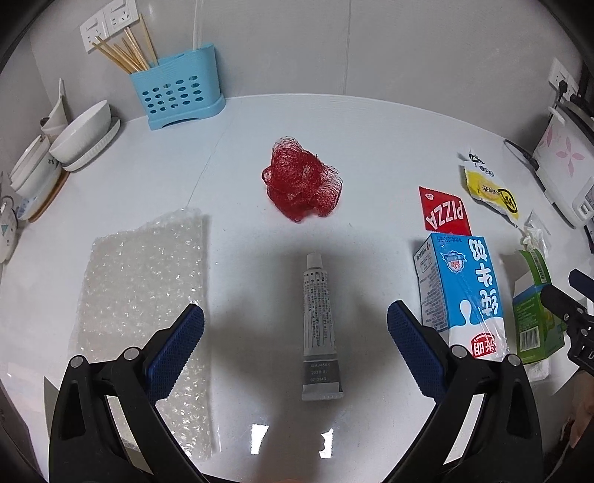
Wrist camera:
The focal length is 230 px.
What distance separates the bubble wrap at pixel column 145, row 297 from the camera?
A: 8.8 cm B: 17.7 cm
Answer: B
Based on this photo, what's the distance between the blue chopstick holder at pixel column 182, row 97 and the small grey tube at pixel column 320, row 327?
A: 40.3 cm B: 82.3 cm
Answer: A
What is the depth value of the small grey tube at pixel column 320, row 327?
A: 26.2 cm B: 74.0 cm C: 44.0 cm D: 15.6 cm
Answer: D
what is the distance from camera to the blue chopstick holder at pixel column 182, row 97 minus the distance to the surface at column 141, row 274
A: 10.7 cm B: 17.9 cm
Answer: A
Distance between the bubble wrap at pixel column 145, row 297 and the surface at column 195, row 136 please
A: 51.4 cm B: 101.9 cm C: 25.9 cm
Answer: C
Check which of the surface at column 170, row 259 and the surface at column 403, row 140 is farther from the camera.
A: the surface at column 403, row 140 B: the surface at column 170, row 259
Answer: A
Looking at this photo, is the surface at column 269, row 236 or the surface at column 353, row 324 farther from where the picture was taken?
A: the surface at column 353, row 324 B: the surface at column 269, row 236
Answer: B
